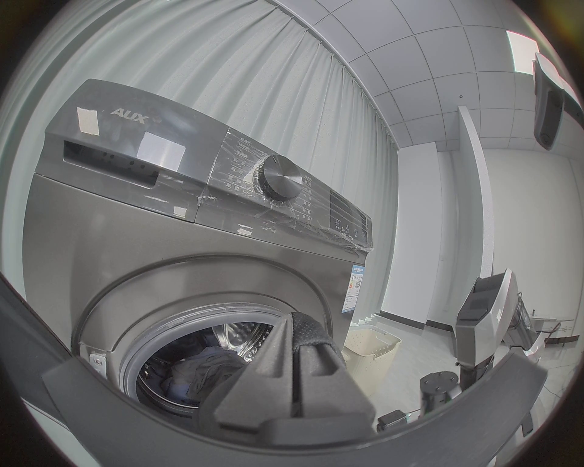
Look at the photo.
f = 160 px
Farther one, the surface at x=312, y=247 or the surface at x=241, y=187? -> surface at x=312, y=247
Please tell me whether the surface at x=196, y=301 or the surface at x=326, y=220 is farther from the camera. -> surface at x=326, y=220
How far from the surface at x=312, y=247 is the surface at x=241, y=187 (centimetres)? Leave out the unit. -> 13.7
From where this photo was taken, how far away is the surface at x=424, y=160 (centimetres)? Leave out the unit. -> 200.8
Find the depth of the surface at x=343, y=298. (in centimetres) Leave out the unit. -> 31.4
